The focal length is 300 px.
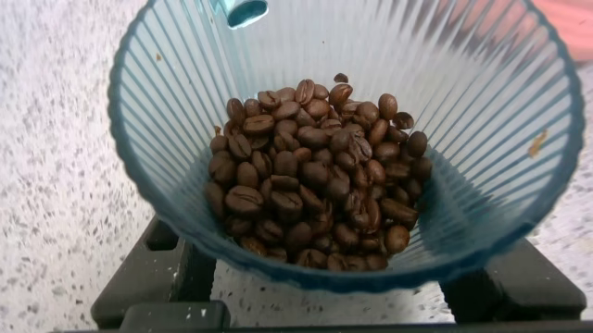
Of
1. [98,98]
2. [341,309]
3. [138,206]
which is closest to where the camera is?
[341,309]

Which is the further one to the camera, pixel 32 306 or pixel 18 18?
pixel 18 18

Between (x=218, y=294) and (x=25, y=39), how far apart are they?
10.58 inches

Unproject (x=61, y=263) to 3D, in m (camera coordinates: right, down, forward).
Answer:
(-0.119, 0.051, 0.154)

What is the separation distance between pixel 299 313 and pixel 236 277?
0.04 m

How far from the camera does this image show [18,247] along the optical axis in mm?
159

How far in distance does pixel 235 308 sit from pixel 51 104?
19.3 centimetres

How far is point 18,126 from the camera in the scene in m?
0.20

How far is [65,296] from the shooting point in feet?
0.48

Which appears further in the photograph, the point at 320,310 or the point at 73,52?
the point at 73,52

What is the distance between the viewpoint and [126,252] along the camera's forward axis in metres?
0.16

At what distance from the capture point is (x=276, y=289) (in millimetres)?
144

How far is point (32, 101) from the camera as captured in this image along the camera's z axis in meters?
0.21

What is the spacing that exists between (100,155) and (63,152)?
0.03 meters

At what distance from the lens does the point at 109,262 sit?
15.4 cm

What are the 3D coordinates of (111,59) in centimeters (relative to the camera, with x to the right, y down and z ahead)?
(-13.8, -8.2, 22.9)

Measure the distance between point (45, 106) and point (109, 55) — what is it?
0.06m

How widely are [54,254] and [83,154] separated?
2.45 inches

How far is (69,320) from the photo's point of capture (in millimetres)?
141

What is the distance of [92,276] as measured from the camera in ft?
0.49

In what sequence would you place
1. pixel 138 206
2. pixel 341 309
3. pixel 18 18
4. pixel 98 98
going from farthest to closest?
pixel 18 18 > pixel 98 98 > pixel 138 206 > pixel 341 309

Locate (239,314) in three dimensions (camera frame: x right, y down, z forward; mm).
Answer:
(-24, 70, 139)

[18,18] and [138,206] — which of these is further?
[18,18]
